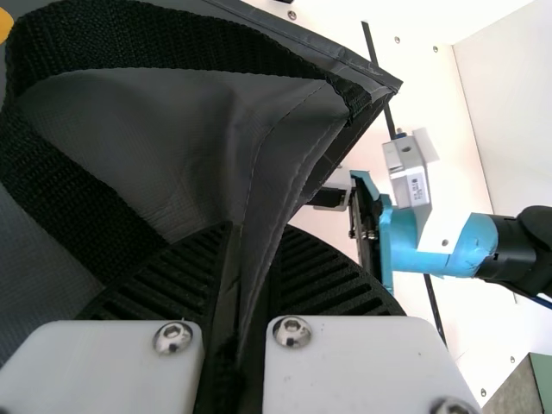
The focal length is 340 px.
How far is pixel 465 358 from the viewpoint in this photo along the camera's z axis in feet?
1.95

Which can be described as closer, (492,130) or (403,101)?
(403,101)

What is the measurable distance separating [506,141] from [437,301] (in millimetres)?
382

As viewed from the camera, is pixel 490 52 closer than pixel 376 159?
No

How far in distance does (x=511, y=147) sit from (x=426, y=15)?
32.4 centimetres

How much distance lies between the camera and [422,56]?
0.67 metres

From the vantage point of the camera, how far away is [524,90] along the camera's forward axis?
658mm

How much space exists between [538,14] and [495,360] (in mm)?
667

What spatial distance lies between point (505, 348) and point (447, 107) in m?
0.51

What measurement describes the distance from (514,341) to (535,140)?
421 mm

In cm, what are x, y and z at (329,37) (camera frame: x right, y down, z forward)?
(8.3, -25.4, 51.7)

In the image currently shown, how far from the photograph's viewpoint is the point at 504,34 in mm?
674

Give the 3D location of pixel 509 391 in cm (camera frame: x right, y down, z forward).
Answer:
(148.1, 120.2, 211.7)

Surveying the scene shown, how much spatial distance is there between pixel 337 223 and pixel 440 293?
0.27 meters

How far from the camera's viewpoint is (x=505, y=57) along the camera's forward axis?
677 millimetres

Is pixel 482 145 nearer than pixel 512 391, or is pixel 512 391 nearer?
pixel 482 145

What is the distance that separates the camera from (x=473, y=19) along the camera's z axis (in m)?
0.66

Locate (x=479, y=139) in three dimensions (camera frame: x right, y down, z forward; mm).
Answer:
(451, -138, 738)

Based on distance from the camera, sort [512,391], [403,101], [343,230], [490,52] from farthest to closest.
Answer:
[512,391] > [490,52] > [403,101] > [343,230]

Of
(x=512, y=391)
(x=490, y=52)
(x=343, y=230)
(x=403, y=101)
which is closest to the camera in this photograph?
(x=343, y=230)

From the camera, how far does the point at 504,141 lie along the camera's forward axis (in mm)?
700

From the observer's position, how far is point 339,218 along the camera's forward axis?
46.8cm

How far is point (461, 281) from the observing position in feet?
2.05
